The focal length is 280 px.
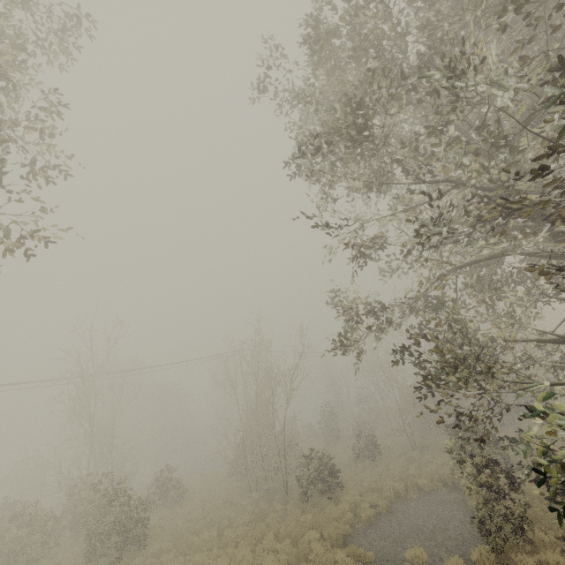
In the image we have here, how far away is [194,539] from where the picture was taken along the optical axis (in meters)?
12.5

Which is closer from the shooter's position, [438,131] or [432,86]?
[432,86]

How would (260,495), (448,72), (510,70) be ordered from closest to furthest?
1. (510,70)
2. (448,72)
3. (260,495)

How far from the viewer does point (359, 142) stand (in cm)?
529

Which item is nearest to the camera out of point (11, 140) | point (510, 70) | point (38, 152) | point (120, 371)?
point (510, 70)

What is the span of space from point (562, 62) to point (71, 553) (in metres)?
26.0

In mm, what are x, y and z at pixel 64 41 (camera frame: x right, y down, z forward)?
(-5686, -6283, 7352)

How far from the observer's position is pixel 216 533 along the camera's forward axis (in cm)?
1374

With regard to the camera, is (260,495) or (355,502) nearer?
(355,502)

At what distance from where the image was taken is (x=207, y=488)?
23391 millimetres

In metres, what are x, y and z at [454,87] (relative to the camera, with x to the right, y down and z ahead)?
(1.95, -2.21, 3.21)

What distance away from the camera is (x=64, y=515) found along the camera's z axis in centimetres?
2062

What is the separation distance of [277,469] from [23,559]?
14608mm

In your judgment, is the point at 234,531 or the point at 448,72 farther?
the point at 234,531

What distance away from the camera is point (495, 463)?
798cm

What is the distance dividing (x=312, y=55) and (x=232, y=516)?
67.7 ft

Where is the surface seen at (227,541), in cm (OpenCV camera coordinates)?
(-246, 1154, 1259)

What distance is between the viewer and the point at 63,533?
65.7ft

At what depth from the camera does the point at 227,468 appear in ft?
99.1

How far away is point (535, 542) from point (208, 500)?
17636 mm
